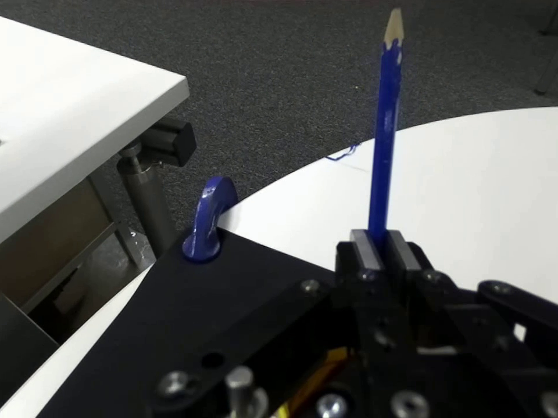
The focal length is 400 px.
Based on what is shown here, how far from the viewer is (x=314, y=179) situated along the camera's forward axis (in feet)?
1.225

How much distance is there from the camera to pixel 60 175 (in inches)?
14.12

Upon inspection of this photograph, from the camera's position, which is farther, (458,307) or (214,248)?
(214,248)

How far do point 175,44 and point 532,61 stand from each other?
179.3 centimetres

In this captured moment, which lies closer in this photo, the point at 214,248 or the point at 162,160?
the point at 214,248

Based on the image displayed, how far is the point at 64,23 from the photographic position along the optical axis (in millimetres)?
2255

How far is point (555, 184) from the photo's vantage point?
36.6 centimetres

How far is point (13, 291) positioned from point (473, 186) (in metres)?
0.618

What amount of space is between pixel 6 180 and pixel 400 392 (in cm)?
37.6

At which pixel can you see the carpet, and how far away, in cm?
(293,70), 188.9 cm

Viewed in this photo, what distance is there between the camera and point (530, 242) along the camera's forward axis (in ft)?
1.057

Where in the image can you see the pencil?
(385, 128)

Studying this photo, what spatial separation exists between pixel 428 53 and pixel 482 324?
216.9 centimetres

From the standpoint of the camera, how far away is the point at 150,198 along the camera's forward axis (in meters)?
0.488

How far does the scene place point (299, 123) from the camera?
162.4 centimetres

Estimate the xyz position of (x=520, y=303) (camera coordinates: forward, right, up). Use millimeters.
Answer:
(110, 69, -27)

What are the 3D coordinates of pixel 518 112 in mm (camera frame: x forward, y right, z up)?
(442, 275, 111)

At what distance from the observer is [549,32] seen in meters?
2.107

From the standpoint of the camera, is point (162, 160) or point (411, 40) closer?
point (162, 160)
